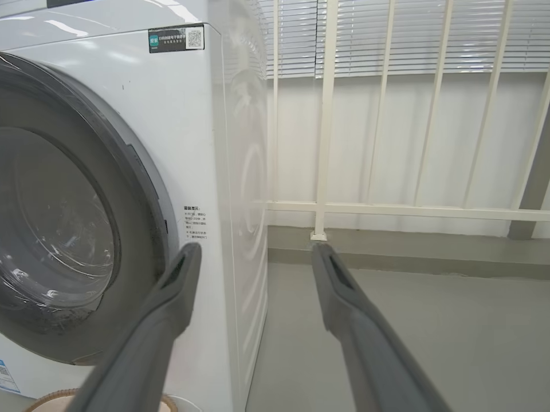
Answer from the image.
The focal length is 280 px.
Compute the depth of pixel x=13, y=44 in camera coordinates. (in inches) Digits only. 12.9
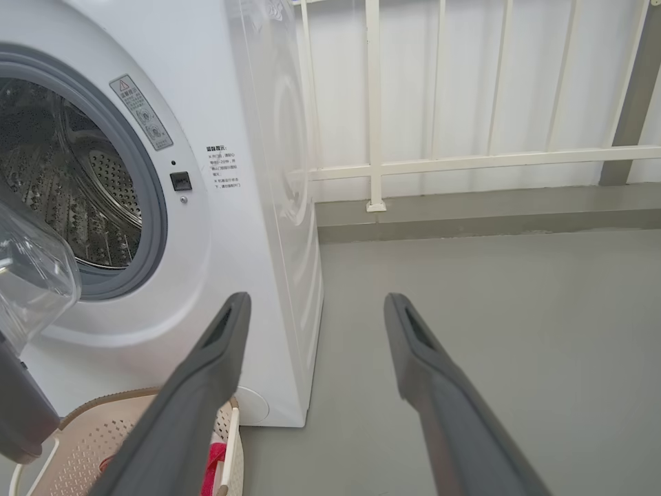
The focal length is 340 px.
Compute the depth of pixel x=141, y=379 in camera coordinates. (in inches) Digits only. 20.7
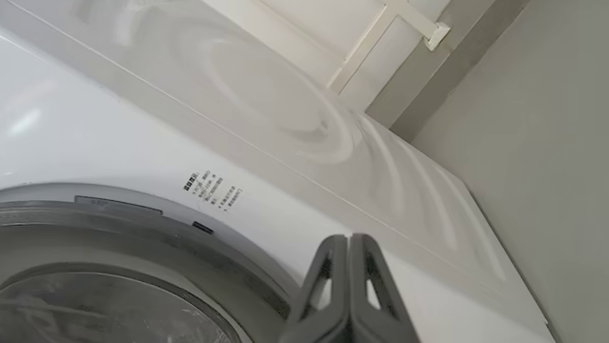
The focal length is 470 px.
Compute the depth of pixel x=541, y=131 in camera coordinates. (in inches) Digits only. 32.5
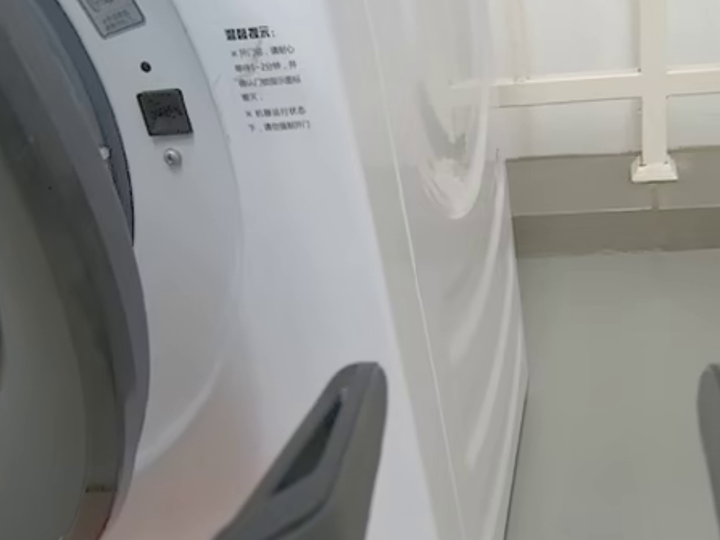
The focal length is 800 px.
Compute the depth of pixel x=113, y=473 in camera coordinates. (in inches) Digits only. 14.6
